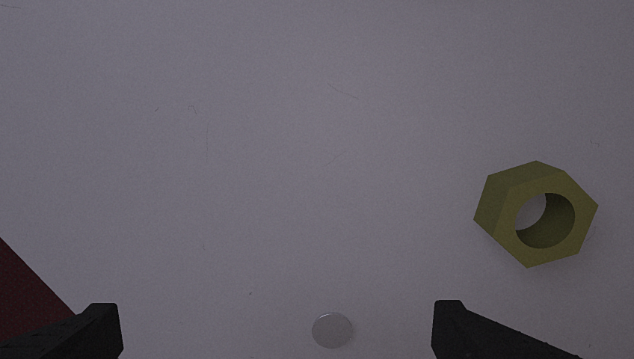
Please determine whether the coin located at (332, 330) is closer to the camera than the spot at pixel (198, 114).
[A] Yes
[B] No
B
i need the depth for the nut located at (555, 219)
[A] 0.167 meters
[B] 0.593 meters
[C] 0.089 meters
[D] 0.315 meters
A
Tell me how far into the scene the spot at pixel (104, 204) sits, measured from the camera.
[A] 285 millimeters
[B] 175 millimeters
B
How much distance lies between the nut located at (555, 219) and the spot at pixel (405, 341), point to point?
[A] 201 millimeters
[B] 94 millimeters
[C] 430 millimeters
B
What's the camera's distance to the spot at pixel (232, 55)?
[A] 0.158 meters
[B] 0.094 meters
A
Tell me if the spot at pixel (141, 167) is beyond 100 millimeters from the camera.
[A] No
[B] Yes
B
